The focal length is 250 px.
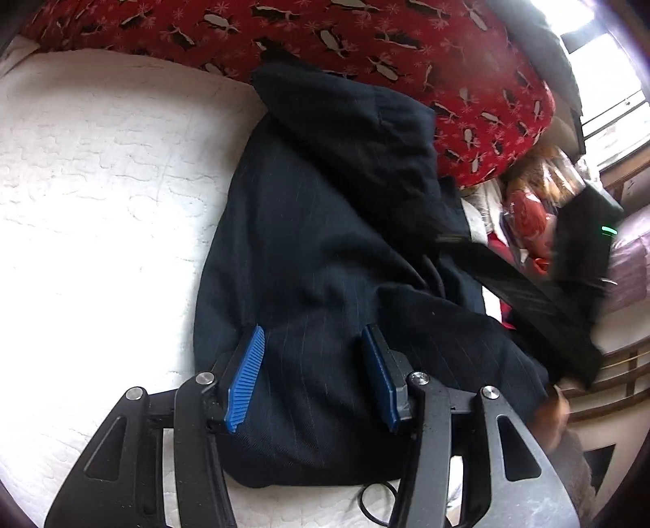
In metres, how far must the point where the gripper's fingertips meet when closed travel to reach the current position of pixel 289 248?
0.05

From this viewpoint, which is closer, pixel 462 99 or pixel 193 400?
pixel 193 400

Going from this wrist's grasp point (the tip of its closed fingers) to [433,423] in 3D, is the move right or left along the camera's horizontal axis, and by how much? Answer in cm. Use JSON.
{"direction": "right", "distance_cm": 3.3}

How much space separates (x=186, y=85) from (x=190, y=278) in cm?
20.9

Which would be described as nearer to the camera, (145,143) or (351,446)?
(351,446)

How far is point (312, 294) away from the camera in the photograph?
130 millimetres

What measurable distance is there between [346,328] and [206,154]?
0.15 metres

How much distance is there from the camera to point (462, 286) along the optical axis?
0.15 m

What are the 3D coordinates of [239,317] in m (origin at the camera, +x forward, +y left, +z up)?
(0.122, 0.039, -0.026)

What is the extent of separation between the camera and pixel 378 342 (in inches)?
4.05

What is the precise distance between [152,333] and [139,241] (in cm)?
5.2

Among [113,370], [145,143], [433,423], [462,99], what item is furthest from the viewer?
[462,99]

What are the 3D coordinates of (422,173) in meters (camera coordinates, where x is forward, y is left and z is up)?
(0.138, -0.065, 0.058)

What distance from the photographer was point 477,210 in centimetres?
45.6

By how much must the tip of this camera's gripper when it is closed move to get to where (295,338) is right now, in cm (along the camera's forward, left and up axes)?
(-1.0, 1.0, -0.1)

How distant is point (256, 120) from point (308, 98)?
0.278 ft

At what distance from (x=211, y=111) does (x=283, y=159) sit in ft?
0.33

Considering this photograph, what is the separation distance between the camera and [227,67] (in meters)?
0.24

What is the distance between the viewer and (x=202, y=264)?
13.3cm

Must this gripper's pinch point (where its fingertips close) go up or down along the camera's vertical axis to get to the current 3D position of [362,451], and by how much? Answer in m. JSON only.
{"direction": "down", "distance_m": 0.048}

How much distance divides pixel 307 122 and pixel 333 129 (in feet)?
0.06

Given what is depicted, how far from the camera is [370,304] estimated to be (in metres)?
0.14

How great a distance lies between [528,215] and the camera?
0.51 metres

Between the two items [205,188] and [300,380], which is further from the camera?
[205,188]

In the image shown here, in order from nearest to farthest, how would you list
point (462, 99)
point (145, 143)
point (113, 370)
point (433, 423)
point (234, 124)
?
point (433, 423)
point (113, 370)
point (145, 143)
point (234, 124)
point (462, 99)

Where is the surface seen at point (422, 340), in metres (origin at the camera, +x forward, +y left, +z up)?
(0.118, -0.055, -0.039)

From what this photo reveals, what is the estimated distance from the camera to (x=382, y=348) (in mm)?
99
